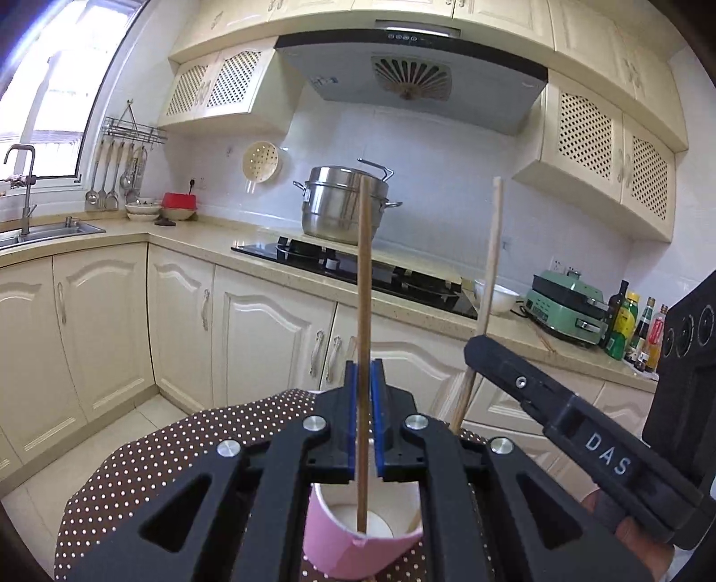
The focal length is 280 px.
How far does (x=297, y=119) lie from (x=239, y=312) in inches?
39.82

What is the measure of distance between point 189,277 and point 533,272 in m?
1.410

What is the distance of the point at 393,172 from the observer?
1.119 meters

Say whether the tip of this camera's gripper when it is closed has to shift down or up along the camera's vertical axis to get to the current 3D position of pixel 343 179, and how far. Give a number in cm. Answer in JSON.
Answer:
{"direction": "up", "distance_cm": 39.4}

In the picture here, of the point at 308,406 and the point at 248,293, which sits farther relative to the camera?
the point at 248,293

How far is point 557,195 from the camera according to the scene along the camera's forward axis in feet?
3.094

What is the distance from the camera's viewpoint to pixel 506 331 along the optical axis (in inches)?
25.19

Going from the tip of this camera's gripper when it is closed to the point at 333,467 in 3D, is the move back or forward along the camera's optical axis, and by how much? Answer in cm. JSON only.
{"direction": "back", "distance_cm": 6.3}

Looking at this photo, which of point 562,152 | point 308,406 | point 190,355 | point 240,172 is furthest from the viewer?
point 240,172

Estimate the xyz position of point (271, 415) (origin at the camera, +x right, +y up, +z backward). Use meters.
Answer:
(-0.118, -0.156, -0.331)

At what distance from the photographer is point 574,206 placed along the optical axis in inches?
37.60

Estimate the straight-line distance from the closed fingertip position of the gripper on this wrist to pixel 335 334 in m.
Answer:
0.570

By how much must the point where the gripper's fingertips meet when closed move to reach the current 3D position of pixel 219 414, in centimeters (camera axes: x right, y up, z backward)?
(-18.2, -11.5, -17.0)

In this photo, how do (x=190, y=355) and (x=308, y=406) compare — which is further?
(x=190, y=355)

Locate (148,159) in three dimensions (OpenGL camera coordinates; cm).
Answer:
(-121.7, 80.3, -107.0)

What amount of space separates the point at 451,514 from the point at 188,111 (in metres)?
1.619

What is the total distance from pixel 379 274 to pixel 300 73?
1146 mm

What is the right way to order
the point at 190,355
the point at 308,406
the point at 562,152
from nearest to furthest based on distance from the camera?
the point at 308,406 → the point at 562,152 → the point at 190,355

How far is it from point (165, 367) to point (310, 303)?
83.7 centimetres

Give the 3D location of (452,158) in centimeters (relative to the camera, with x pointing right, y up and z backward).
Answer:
(40.7, 62.0, -105.0)

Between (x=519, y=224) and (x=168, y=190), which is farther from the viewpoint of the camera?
(x=168, y=190)

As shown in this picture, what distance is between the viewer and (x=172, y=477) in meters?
0.184

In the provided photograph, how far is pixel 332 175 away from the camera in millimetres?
779

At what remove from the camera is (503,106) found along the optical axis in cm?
74.7

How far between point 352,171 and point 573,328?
2.787 feet

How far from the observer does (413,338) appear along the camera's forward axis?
2.048 ft

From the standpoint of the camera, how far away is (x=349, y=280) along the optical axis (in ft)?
2.450
